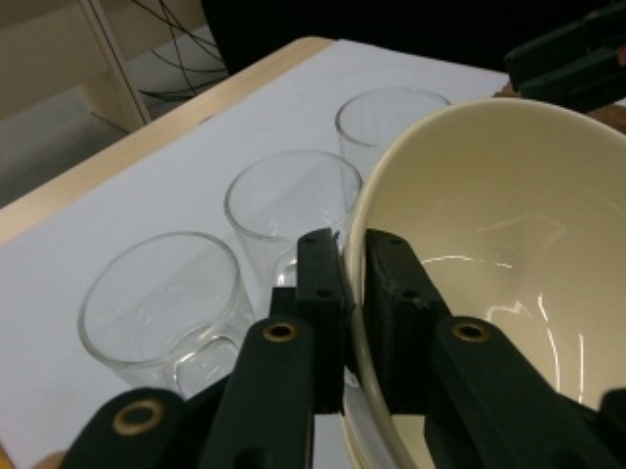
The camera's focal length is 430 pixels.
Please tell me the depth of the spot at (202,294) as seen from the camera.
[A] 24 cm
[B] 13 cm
A
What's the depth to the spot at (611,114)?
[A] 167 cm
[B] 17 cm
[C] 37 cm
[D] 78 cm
C
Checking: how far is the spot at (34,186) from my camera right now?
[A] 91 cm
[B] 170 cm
B
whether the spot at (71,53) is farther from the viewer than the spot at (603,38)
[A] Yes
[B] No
A
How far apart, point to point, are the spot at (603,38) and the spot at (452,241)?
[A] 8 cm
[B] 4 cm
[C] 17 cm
C
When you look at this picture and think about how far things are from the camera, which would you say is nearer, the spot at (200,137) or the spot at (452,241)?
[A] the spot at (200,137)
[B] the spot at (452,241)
B
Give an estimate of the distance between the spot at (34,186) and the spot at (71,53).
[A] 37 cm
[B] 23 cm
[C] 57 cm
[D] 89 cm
C
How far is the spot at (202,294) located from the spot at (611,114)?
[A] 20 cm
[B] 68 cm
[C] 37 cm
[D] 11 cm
C
